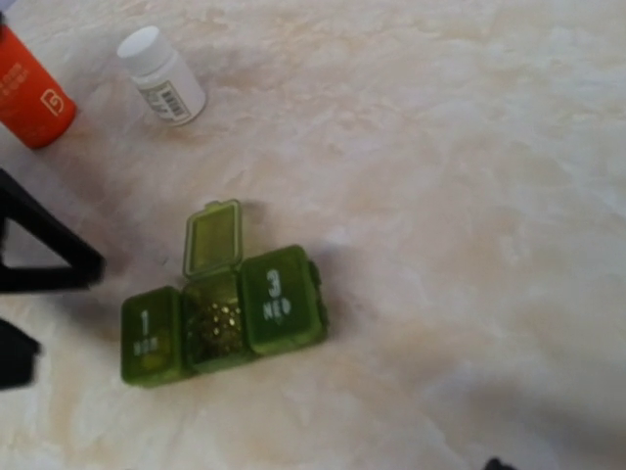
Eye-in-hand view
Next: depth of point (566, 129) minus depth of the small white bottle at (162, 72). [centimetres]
Around -6.0 centimeters
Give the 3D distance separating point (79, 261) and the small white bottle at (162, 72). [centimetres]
Around 12.0 centimeters
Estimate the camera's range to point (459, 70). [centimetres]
Around 26.1 centimeters
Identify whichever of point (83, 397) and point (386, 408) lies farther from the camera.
Point (83, 397)
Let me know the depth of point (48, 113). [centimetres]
Around 34.4 centimeters
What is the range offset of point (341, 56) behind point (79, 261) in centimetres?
Around 6.3 centimeters
